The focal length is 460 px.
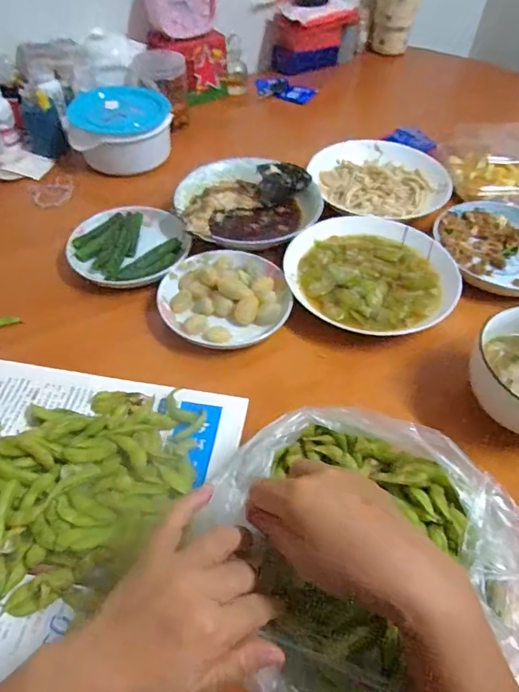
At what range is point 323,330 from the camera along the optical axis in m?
0.544

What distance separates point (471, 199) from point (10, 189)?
0.699 metres

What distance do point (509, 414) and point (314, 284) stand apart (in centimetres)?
25.4

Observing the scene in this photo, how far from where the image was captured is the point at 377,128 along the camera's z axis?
0.991 meters

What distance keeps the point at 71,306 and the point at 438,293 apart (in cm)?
47.0

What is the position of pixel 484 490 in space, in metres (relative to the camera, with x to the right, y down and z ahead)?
(0.169, 0.109, 0.348)

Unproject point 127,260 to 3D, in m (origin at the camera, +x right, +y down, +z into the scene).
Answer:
(-0.169, -0.108, 0.595)

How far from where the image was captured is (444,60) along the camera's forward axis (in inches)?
43.57

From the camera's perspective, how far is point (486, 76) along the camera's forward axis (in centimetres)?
103.1

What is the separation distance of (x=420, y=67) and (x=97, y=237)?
88.6cm

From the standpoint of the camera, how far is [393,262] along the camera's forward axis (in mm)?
606

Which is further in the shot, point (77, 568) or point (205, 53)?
point (205, 53)

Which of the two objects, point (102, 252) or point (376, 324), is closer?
point (376, 324)

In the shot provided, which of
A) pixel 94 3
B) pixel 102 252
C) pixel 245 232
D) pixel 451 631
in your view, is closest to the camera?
pixel 451 631

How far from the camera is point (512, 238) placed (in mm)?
645

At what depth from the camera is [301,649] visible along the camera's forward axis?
0.306m

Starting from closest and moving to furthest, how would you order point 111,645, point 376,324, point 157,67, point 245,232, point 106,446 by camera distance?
point 111,645, point 106,446, point 376,324, point 245,232, point 157,67

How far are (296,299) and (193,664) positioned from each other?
38.0 cm

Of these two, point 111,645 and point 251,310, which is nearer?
point 111,645

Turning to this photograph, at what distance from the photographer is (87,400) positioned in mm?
477

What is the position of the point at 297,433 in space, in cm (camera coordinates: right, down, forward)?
(3.3, 7.8, 40.5)

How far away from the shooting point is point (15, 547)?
35.5cm

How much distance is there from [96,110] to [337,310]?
1.714 ft
